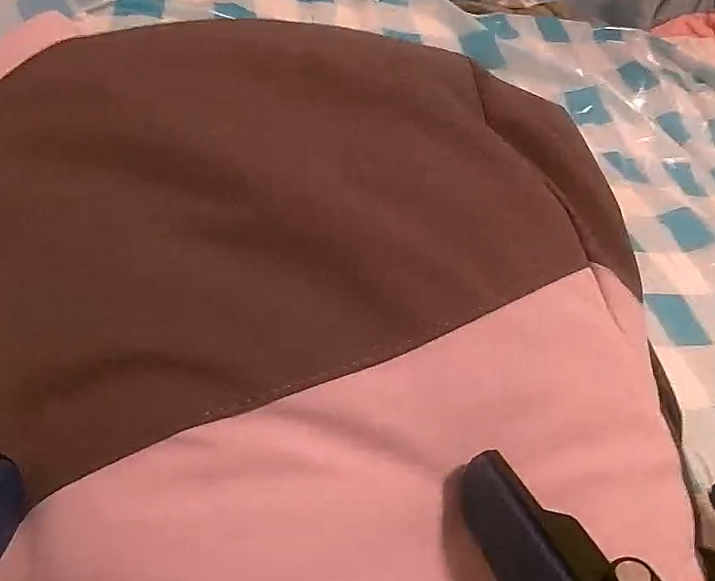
Tell me the distance from the camera to pixel (62, 559). I need it in millimeters. No need to be exact.

93

Tell me the distance from the camera to pixel (698, 342). I need it in millimeters. No need to be exact.

385

Tell me the distance from the camera to pixel (59, 386). I need it in millimeters. No need to be exact.

115

